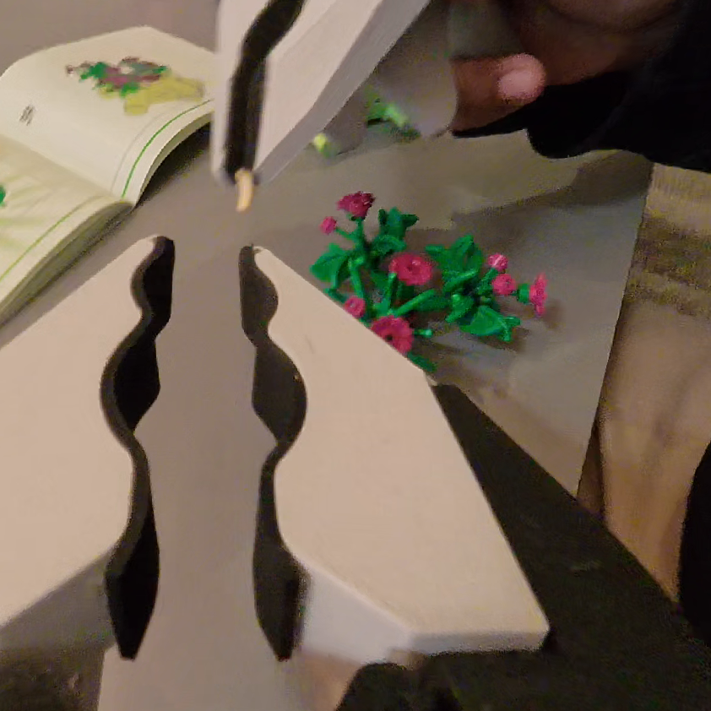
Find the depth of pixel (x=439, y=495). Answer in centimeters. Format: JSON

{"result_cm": 8.3}

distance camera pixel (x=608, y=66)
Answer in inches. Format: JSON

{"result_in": 10.5}

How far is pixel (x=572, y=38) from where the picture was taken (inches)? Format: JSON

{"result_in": 9.9}

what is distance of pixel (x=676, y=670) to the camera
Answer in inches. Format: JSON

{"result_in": 2.8}

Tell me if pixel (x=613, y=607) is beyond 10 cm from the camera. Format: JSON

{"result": false}

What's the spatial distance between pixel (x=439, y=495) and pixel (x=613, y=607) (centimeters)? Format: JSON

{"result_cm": 1.9}

